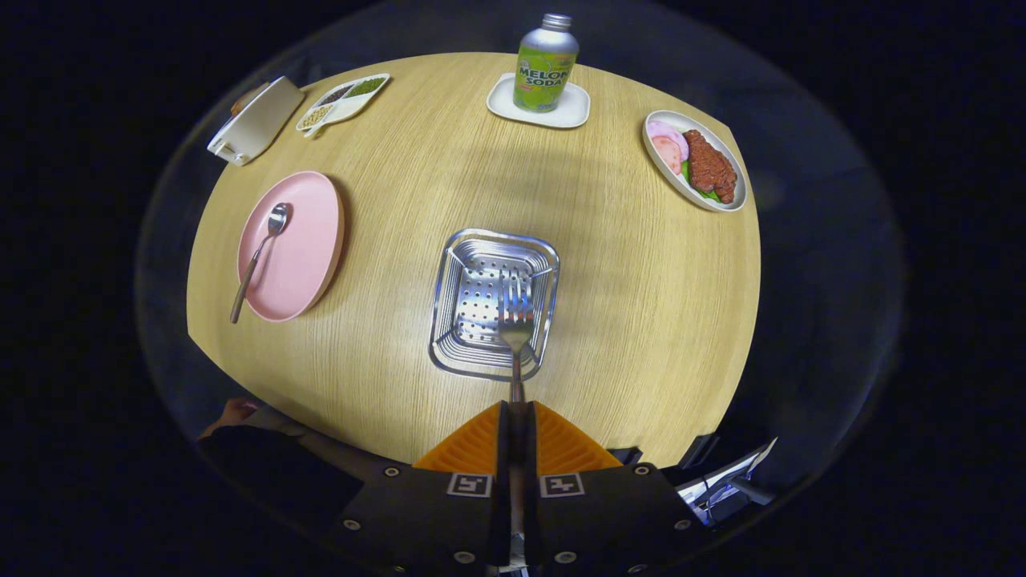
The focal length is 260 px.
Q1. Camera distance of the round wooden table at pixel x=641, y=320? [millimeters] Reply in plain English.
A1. The distance from the camera to the round wooden table at pixel x=641, y=320 is 277 millimeters.

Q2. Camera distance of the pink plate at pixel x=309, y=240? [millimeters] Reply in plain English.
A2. The distance from the camera to the pink plate at pixel x=309, y=240 is 242 millimeters.

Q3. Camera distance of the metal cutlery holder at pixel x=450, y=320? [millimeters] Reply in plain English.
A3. The distance from the camera to the metal cutlery holder at pixel x=450, y=320 is 259 millimeters.

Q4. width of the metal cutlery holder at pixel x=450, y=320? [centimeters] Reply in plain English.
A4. The estimated width of the metal cutlery holder at pixel x=450, y=320 is 12.3 centimeters.

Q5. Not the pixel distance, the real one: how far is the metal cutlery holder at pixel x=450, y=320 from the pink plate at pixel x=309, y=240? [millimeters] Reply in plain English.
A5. The distance of the metal cutlery holder at pixel x=450, y=320 from the pink plate at pixel x=309, y=240 is about 221 millimeters.

